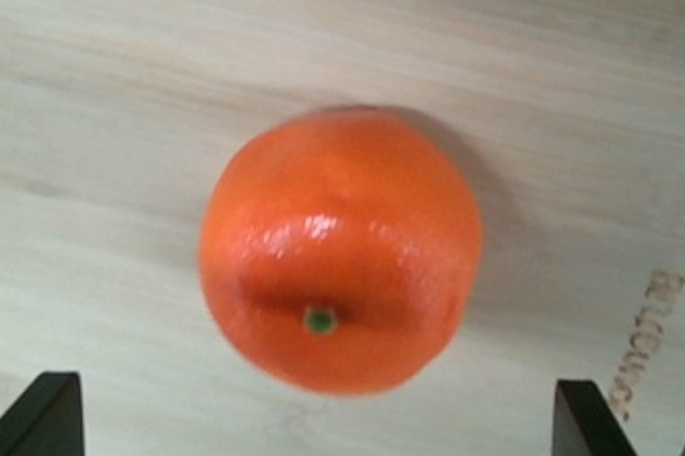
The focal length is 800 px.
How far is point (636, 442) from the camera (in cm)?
26.6
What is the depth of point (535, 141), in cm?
23.2
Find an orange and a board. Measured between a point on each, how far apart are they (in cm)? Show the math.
Orange: at (339, 244), depth ≈ 18.9 cm
Board: at (322, 7), depth ≈ 22.5 cm
Offset in the image plane ≈ 6.1 cm
Depth offset = 22.5 - 18.9 = 3.6 cm
Straight-line distance = √(offset in the image plane² + depth offset²) = √(6.1² + 3.6²) = 7.1 cm
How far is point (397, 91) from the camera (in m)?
0.232
